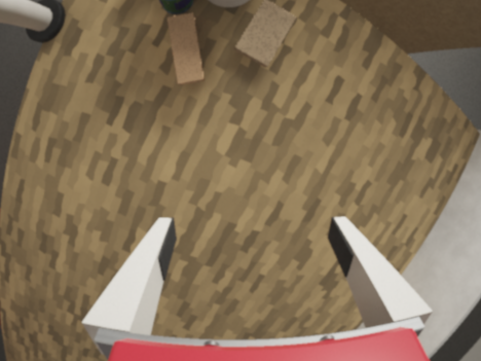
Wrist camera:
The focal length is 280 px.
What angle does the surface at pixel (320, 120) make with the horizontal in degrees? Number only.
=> 0
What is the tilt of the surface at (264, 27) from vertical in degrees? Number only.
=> 90
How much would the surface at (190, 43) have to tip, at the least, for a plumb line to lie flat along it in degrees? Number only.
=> 90
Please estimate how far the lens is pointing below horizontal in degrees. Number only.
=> 71
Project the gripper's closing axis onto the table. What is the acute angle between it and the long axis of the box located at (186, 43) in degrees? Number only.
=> 81
